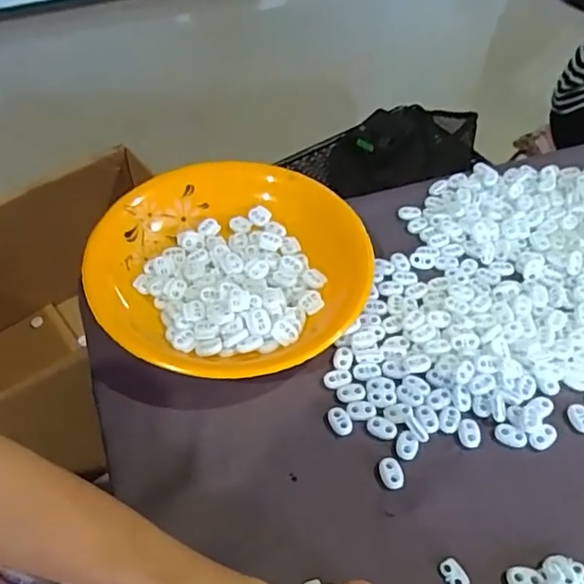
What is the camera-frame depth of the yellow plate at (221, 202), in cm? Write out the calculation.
Opposite edges: (81, 270), (374, 270)
True size parallel to the image plane ≈ 25.9 cm
Apparent size = 374 - 81 = 293 px
Focal length ≈ 580 px
Depth = focal length · true size / apparent size = 580 · 25.9 / 293 = 51.3 cm
